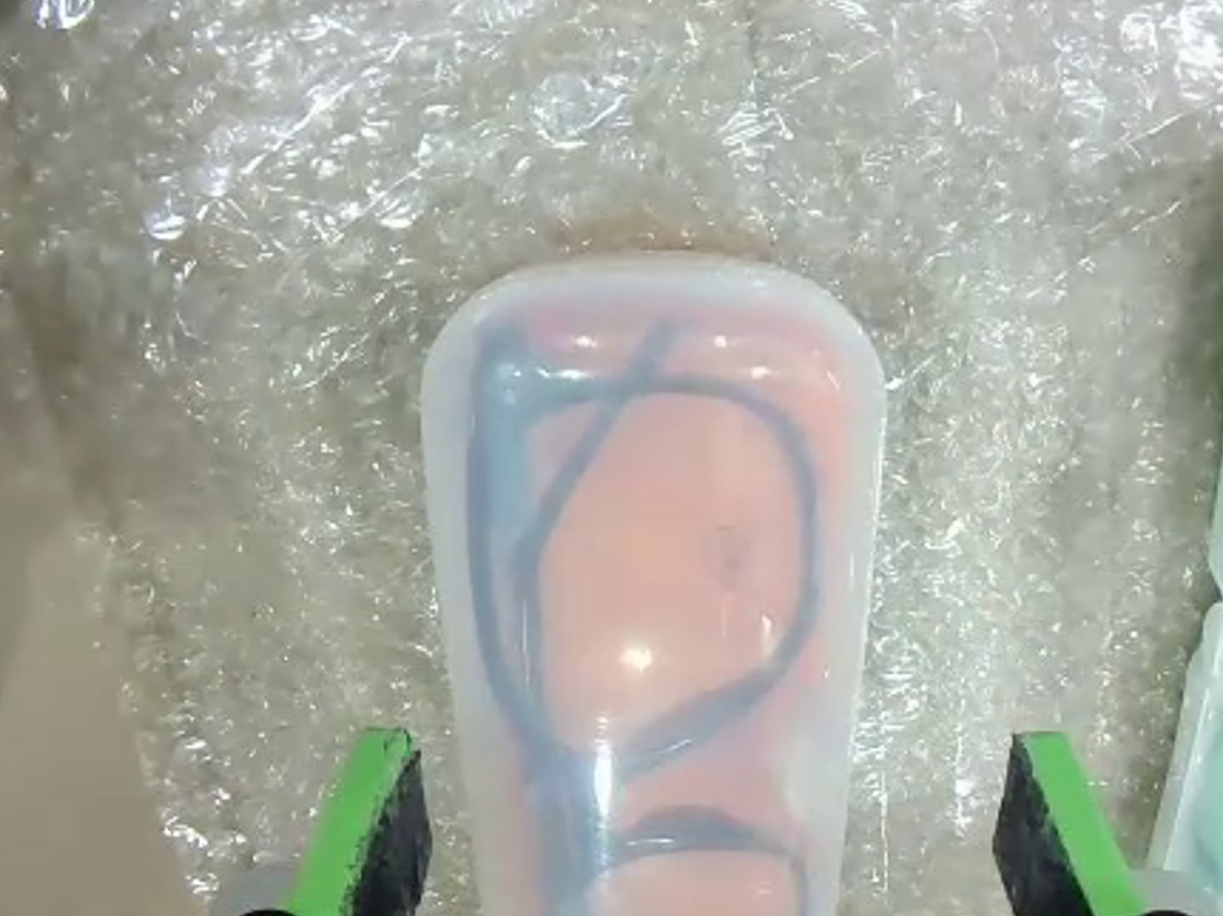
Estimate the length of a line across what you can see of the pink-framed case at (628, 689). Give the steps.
True size ≈ 6.8 cm
Opposite edges: (453, 689), (860, 689)
Size in the image = 860 − 453 = 407 px
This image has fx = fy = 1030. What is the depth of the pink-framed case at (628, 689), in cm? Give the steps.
Distance from the camera = focal length × true size ÷ size in the image = 1030 × 6.8 ÷ 407 = 17.2 cm
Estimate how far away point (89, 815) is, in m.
0.151
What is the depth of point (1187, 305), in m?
0.151
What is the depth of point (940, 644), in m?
0.174
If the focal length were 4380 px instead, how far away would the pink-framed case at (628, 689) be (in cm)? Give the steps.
Distance from the camera = focal length × true size ÷ size in the image = 4380 × 6.8 ÷ 407 = 73.2 cm
